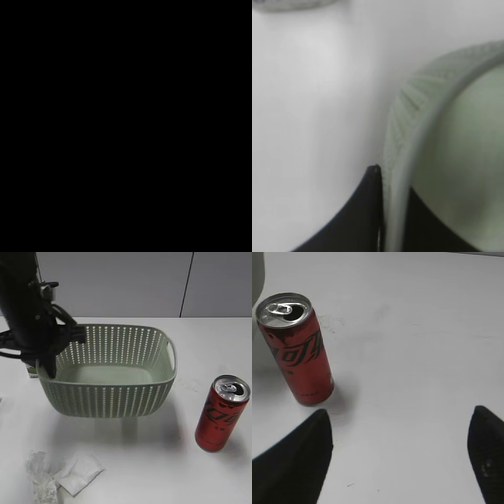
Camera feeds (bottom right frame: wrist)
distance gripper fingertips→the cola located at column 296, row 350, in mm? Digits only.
200
